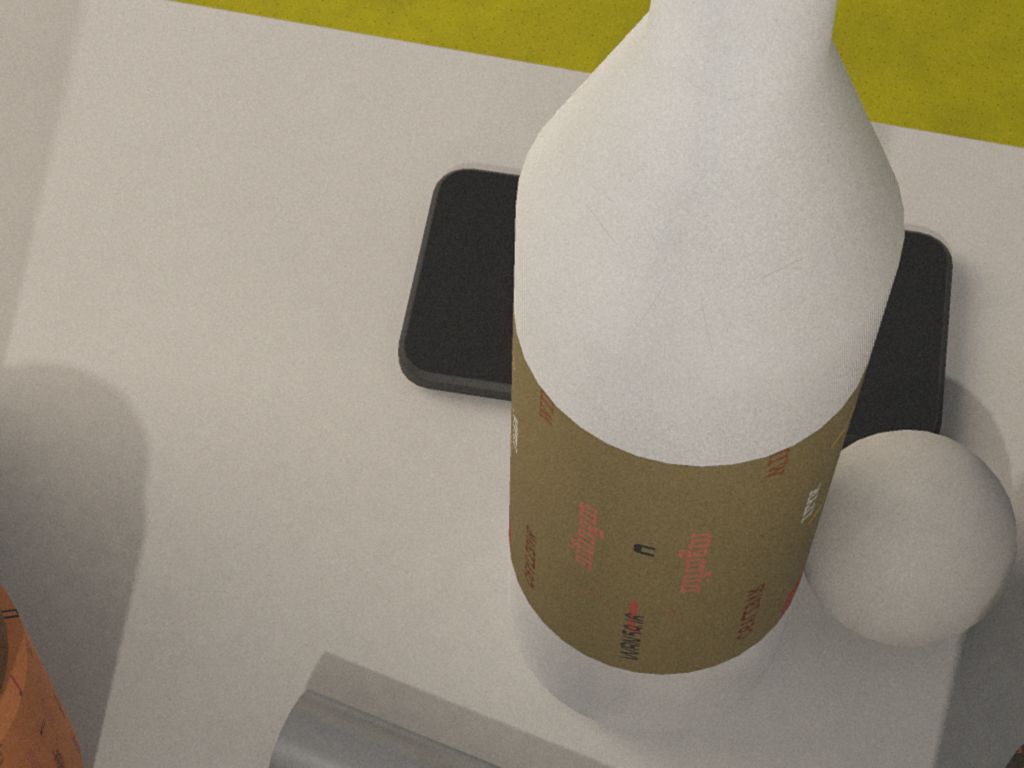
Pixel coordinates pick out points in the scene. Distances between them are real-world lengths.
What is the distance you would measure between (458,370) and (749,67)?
0.852 ft

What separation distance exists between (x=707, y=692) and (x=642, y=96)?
0.21 metres

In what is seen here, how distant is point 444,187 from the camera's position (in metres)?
0.62

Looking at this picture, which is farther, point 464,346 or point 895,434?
point 464,346

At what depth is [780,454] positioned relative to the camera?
0.42 meters

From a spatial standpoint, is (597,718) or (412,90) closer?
(597,718)

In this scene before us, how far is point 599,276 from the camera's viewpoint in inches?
15.03

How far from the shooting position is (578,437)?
0.42 metres

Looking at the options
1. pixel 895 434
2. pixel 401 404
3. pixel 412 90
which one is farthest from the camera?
pixel 412 90

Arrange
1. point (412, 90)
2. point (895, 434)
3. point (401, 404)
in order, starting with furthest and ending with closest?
point (412, 90) > point (401, 404) > point (895, 434)

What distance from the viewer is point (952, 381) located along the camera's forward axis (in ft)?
1.97

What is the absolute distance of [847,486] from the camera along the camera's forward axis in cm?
52.7

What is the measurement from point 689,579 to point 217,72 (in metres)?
0.27

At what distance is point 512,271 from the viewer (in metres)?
0.61

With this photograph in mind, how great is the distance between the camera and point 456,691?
551mm

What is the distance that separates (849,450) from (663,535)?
111 mm

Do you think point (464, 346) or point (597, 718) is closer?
point (597, 718)

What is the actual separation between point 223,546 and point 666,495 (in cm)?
18.3

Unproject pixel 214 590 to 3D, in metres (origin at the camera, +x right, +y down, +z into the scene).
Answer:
(-0.081, 0.056, 0.565)

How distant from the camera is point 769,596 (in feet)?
1.61

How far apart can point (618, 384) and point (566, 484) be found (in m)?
0.05

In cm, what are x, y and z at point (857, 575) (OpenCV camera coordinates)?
(8.7, 4.8, 52.2)

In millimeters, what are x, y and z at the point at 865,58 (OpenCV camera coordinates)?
(270, -249, 1579)
